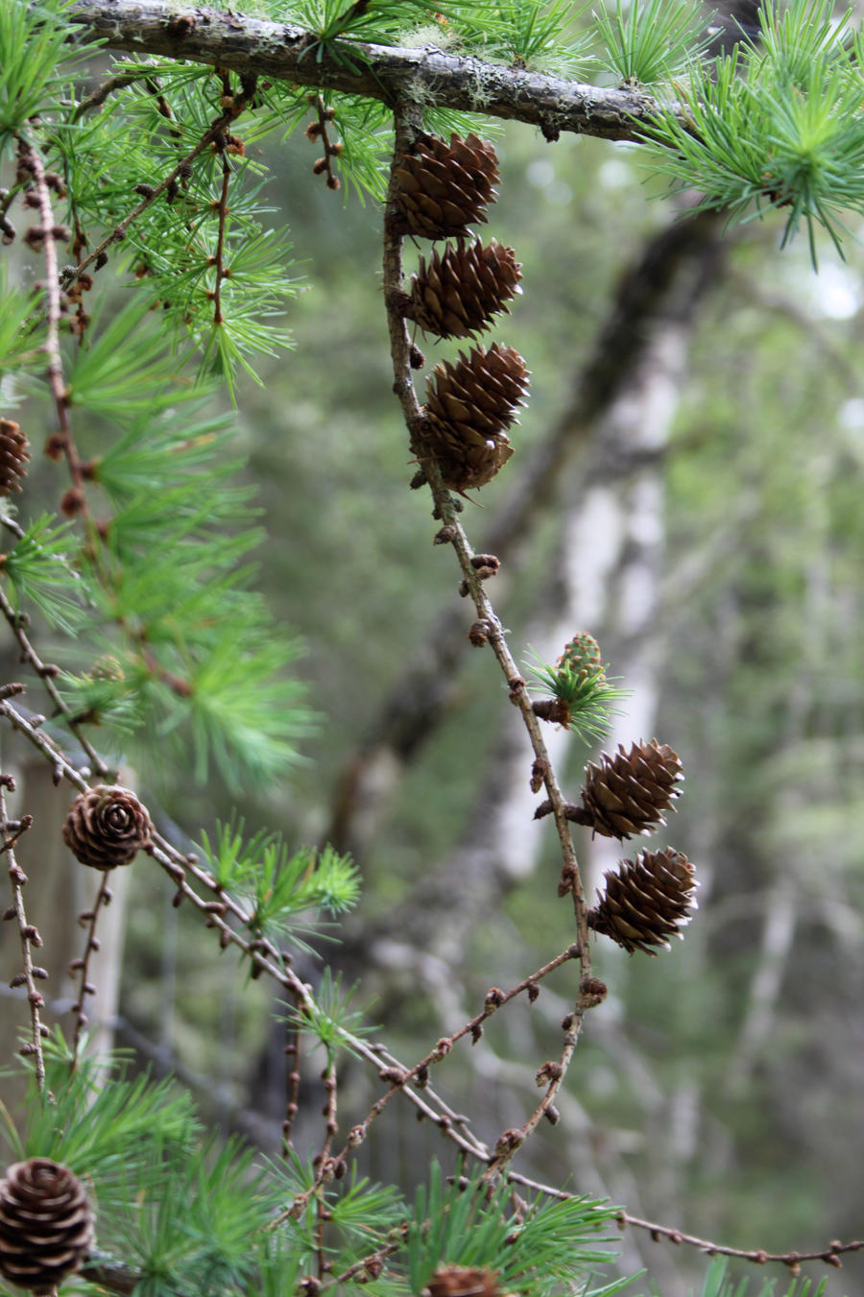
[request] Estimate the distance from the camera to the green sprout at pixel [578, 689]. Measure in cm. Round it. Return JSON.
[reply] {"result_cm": 37}
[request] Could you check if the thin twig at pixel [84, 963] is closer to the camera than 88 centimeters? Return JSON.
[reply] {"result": true}
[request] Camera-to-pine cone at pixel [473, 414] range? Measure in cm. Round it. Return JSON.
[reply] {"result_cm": 37}
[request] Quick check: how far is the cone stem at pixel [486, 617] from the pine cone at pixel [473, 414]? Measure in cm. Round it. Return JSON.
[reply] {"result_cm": 6}
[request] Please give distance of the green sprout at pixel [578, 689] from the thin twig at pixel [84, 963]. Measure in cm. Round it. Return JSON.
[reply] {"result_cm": 16}
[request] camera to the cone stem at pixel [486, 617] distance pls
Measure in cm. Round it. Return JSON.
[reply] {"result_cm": 37}
